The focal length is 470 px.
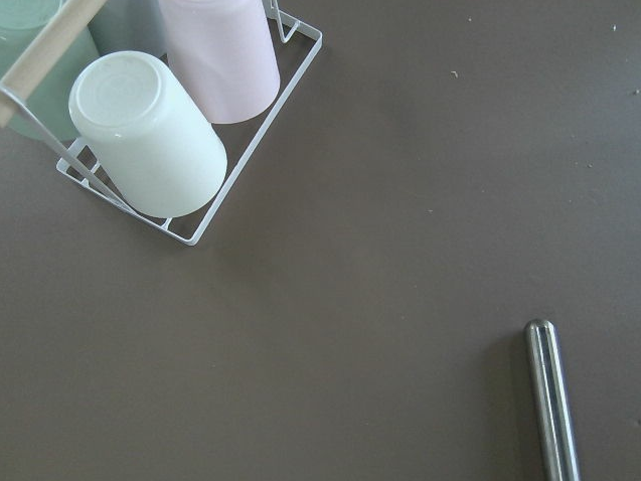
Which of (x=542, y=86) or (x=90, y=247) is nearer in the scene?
(x=90, y=247)

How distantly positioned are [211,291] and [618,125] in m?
0.403

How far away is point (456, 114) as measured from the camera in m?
0.436

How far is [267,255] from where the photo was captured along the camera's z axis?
0.395 metres

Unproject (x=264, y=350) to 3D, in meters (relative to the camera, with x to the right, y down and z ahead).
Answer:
(-0.045, 0.089, 0.376)

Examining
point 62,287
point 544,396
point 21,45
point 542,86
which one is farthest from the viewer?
point 542,86

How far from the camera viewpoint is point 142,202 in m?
0.298

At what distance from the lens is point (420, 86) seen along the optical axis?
442mm

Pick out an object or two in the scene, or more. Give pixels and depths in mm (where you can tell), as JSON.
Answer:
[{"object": "wire rack", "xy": [241, 165]}, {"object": "steel muddler", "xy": [551, 403], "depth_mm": 356}]

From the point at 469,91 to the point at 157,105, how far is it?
1.009 ft

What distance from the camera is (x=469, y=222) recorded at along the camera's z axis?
1.344ft

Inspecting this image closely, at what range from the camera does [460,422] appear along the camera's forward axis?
368 millimetres

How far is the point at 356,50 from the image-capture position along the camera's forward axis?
448 mm

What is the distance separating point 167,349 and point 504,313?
27.8 cm

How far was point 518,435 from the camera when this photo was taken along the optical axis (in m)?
0.367

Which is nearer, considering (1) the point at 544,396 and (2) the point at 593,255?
(1) the point at 544,396

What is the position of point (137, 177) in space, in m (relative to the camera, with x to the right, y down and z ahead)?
(-0.106, -0.036, 0.272)

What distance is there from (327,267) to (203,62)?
187 millimetres
